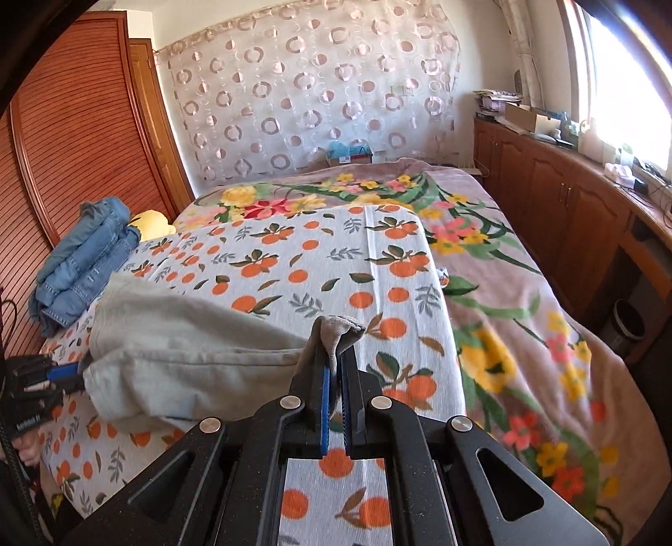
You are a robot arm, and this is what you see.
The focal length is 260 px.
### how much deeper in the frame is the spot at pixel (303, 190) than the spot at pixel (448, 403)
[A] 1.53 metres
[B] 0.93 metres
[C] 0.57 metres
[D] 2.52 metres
B

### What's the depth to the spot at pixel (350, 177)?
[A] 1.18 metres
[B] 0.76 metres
A

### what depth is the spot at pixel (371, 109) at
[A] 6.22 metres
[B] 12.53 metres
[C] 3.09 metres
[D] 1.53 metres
D

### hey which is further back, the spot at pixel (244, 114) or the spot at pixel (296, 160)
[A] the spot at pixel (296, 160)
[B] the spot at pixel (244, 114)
A

